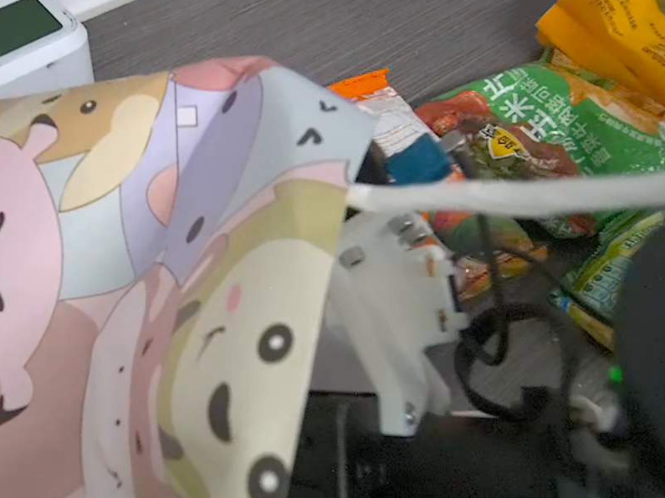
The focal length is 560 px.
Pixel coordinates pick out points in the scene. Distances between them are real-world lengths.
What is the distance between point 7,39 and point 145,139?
244 mm

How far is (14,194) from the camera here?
5.86 inches

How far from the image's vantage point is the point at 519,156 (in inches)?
14.58

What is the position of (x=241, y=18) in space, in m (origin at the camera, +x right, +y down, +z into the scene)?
(-0.074, -0.171, 0.444)

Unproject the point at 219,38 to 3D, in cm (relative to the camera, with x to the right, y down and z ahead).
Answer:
(-8.8, -15.1, 42.7)

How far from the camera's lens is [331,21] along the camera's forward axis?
0.462 metres

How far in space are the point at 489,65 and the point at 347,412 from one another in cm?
38.2

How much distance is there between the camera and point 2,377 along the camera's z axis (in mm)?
131

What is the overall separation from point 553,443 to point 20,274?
0.139 metres

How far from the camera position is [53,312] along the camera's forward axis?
0.451ft

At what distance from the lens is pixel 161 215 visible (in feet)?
0.472

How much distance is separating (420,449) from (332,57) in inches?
13.37

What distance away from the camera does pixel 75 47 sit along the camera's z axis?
0.335 m

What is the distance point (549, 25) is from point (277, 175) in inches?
15.58

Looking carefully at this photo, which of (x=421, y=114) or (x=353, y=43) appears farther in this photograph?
(x=353, y=43)

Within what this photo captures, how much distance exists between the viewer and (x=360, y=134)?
0.118 meters

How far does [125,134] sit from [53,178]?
0.98 inches

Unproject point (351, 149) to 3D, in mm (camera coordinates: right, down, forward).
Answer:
(3, -18, 115)

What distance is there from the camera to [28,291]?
13.9 centimetres
